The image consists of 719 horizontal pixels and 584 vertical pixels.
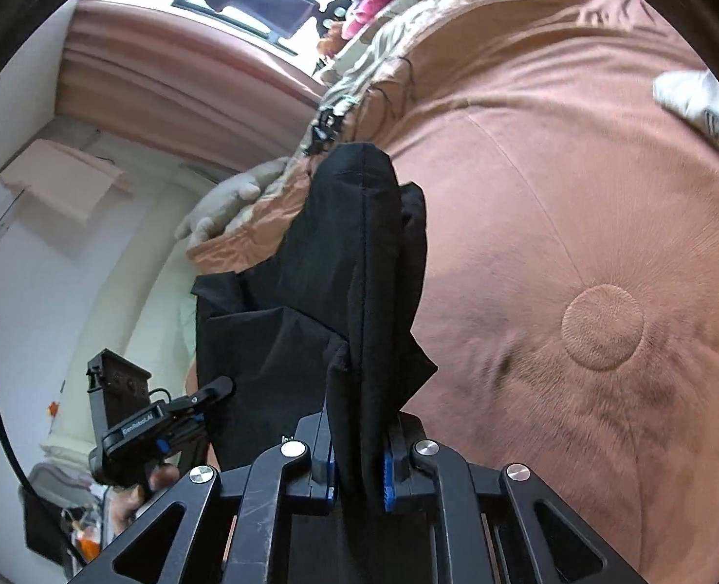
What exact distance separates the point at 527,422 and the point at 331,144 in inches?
28.26

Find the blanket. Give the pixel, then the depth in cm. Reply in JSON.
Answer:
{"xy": [570, 198], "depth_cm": 17.5}

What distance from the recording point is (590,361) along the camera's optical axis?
0.12 metres

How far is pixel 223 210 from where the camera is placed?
112.8cm

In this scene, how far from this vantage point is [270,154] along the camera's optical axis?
5.015ft

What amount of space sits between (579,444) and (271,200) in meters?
0.97

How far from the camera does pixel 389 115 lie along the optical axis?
546 millimetres

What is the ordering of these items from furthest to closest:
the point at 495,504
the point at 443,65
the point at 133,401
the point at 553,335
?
the point at 443,65, the point at 133,401, the point at 553,335, the point at 495,504

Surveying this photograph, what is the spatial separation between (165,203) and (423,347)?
1.87 m

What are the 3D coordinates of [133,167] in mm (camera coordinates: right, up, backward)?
(-1493, 869, -1460)

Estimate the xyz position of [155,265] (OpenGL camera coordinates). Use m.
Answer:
(-1.069, 0.160, -1.316)

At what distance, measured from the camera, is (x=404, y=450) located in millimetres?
77

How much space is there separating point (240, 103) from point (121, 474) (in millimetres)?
1635

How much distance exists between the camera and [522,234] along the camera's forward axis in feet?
0.67

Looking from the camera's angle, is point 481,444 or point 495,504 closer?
point 495,504

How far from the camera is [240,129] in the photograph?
54.43 inches

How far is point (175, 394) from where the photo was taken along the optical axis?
3.508 ft

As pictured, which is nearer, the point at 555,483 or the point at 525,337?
the point at 555,483

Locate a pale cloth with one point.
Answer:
[696,106]
